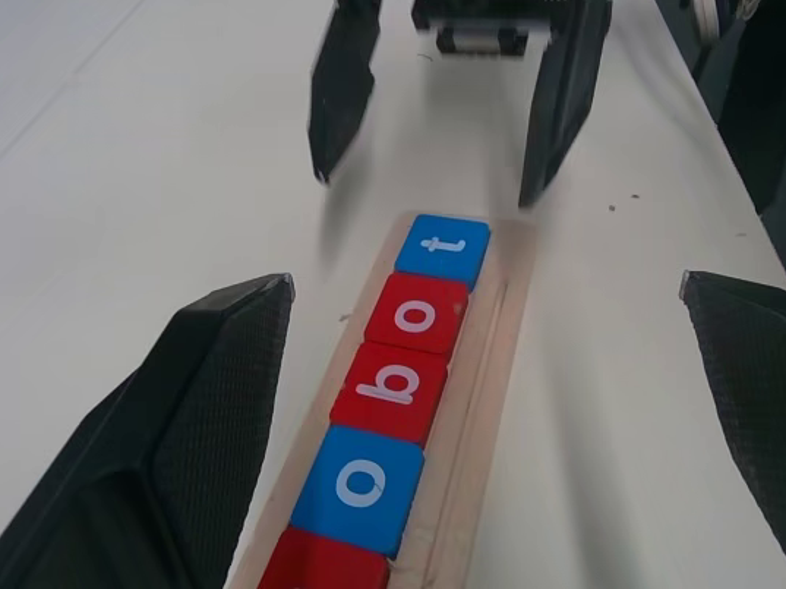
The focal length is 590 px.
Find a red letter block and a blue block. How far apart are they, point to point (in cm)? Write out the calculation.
Red letter block: at (394, 384), depth ≈ 18.2 cm
Blue block: at (362, 482), depth ≈ 16.2 cm
Difference in the image plane ≈ 2.4 cm
Depth difference = 18.2 - 16.2 = 2.0 cm
Distance = √(difference in the image plane² + depth difference²) = √(2.4² + 2.0²) = 3.1 cm
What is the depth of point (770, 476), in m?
0.078
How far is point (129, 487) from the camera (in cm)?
5.7
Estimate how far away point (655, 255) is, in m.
0.227
